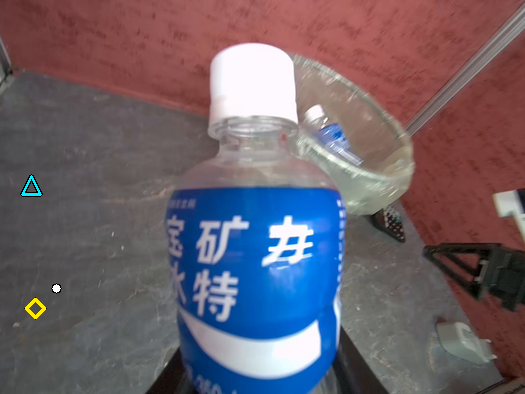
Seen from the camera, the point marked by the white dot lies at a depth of 0.31 m.
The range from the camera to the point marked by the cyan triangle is 0.37 m.
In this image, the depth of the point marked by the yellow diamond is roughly 0.29 m.
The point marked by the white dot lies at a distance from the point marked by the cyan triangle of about 0.18 m.
